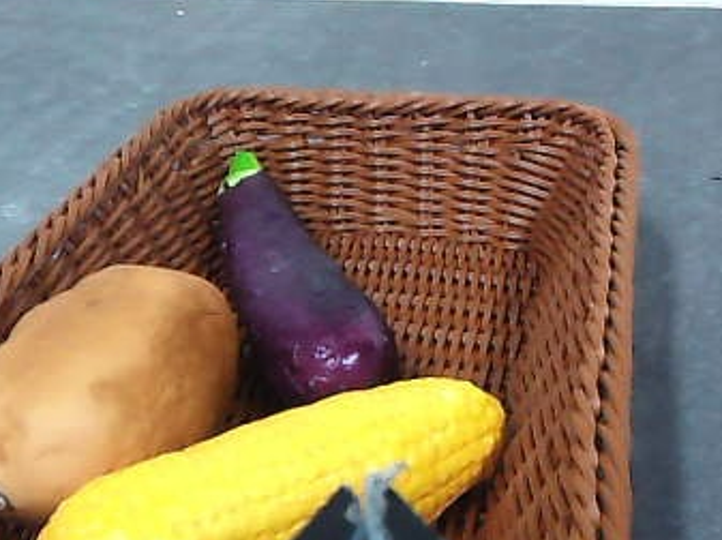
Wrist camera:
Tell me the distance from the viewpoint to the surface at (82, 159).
Approximately 515 millimetres
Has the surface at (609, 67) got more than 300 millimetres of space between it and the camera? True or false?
True
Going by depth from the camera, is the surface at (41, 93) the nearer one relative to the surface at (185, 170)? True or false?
False
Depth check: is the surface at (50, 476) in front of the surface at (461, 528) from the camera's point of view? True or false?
True
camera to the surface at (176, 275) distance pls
Approximately 283 millimetres
